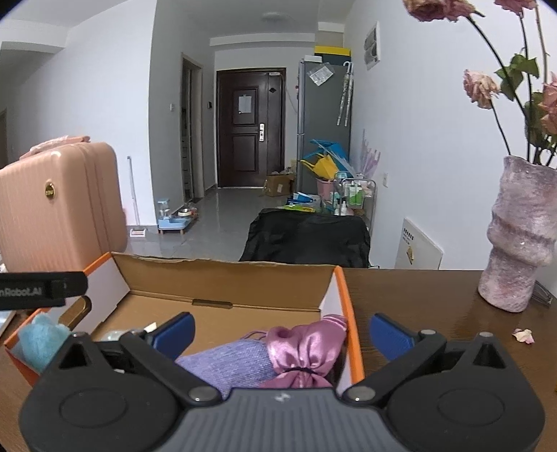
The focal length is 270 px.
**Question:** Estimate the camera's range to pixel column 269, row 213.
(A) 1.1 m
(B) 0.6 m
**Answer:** A

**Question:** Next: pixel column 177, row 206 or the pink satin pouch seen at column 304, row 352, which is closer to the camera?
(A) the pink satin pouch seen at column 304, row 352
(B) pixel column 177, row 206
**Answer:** A

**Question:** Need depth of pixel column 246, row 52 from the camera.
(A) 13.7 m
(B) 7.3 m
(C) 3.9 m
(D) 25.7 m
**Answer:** C

